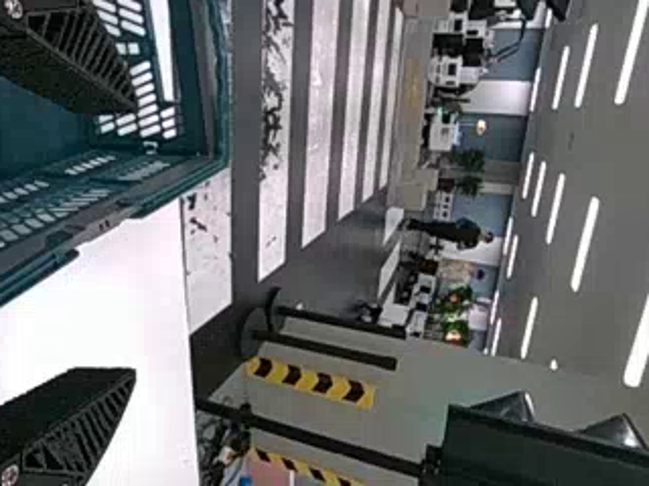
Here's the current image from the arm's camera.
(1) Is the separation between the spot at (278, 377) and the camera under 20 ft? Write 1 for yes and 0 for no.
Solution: 1
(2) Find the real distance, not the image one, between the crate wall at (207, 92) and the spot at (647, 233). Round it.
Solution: 15 ft
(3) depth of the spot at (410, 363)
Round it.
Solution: 9 ft
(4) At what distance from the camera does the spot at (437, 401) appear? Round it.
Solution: 8 ft
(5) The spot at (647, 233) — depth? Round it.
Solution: 13 ft
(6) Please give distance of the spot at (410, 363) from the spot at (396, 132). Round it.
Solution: 14 ft
